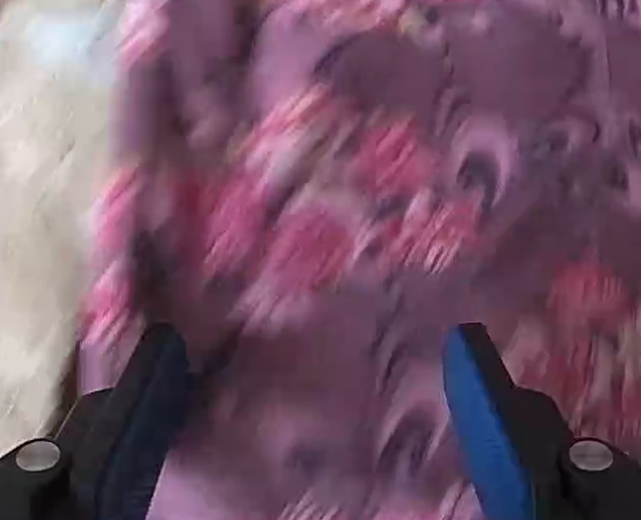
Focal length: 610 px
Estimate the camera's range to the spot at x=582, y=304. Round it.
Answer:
Roughly 15 cm
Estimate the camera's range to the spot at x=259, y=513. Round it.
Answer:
Roughly 13 cm
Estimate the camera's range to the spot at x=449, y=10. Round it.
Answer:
Roughly 16 cm
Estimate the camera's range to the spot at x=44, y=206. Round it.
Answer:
Roughly 13 cm
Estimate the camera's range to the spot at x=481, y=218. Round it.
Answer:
Roughly 15 cm
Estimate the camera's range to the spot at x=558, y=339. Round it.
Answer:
Roughly 15 cm
